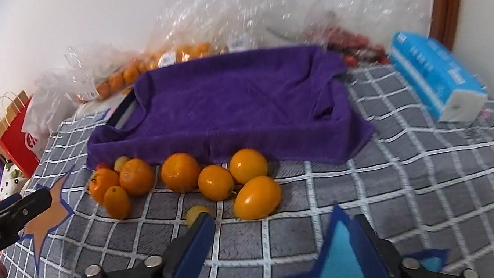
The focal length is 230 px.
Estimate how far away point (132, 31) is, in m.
0.417
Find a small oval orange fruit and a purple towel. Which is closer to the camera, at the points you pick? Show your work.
Small oval orange fruit: at (214, 182), depth ≈ 19.0 cm
Purple towel: at (280, 102), depth ≈ 28.3 cm
Comparison: 19.0 < 28.3
Answer: small oval orange fruit
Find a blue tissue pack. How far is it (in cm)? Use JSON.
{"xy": [453, 96], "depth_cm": 20.0}
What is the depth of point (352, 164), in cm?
21.0
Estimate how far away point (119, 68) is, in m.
0.390
